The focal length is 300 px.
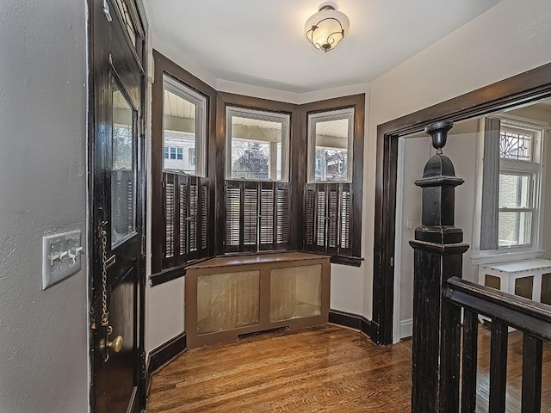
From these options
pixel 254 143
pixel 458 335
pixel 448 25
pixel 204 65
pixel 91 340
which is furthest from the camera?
pixel 254 143

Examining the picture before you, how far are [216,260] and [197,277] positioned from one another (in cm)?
29

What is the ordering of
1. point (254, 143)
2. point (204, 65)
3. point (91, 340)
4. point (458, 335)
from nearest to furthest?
point (91, 340) < point (458, 335) < point (204, 65) < point (254, 143)

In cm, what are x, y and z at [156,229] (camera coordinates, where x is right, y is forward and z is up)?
(-92, 233, -18)

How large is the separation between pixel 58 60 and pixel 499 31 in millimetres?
2288

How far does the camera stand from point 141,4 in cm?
179

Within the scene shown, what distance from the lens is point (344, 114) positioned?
10.8ft

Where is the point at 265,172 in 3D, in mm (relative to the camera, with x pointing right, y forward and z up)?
(-110, 3361, 377)

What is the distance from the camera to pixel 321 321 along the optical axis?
3.29 metres

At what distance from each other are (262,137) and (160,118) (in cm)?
126

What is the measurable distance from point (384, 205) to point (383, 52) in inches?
52.2

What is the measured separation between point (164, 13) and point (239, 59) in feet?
2.57

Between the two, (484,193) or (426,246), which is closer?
(426,246)

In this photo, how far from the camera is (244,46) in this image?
2.38m

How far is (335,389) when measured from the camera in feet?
7.25

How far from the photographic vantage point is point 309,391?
7.16ft

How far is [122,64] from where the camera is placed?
54.0 inches

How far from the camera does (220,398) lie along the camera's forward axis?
208cm

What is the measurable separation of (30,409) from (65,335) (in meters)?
0.18

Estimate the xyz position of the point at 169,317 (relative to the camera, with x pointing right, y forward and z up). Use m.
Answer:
(-0.88, 2.52, -0.93)

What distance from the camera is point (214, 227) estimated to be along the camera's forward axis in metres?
3.06

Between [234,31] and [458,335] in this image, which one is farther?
[234,31]

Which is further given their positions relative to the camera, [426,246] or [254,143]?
[254,143]
